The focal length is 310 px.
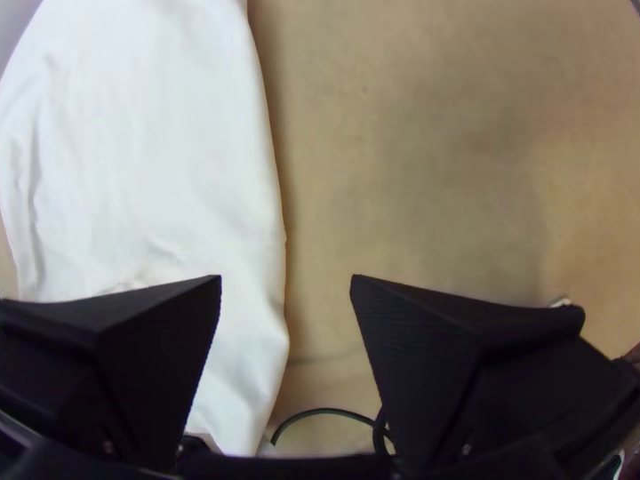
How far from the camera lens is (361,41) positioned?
0.162 meters

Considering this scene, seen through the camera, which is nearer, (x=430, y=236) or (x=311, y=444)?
(x=430, y=236)

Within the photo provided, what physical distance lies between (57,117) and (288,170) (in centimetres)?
31.8

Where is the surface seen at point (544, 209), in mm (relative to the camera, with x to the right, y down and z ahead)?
(146, -14, 158)

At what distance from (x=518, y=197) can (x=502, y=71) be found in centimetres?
8.0

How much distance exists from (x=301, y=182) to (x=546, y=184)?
0.535 ft

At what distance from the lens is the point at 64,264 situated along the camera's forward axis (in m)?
0.290

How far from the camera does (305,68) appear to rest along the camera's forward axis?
175mm

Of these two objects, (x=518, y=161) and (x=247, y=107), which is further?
(x=247, y=107)

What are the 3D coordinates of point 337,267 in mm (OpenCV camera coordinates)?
(11, 18, 200)

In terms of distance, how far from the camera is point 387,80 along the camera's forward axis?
16.5cm

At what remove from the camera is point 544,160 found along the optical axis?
151mm

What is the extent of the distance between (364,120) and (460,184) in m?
0.070

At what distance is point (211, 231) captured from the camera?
8.56 inches

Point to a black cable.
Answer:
(321, 411)

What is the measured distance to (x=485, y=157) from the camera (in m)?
0.162

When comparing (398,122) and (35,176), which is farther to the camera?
(35,176)

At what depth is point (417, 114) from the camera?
0.166 meters
